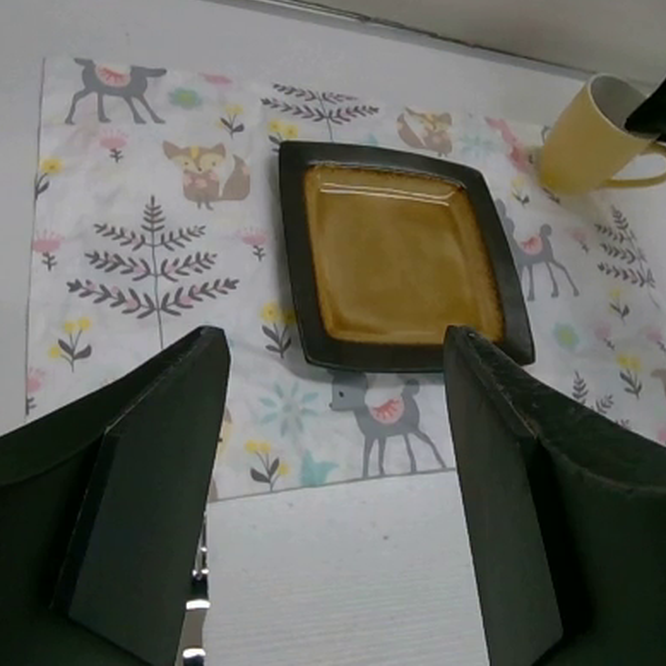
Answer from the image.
Operator: Is the plate at [396, 245] to the left or right of the gripper in the image?
Robot: Right.
Operator: Someone wants to drag the placemat at [156, 230] to the plate at [396, 245]. Do they drag it right or left in the picture?
Robot: Right.
